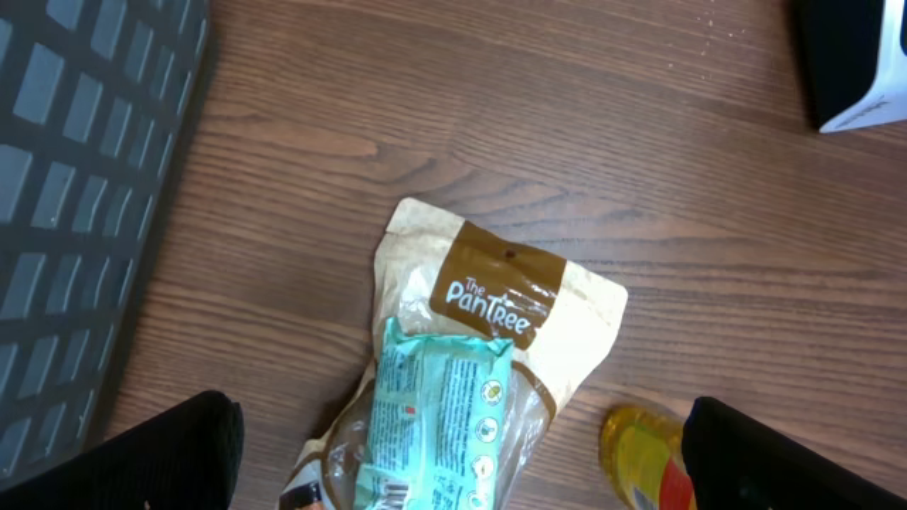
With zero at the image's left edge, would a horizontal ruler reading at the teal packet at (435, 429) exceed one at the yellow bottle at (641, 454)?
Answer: no
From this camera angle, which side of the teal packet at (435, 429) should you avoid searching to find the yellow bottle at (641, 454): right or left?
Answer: left
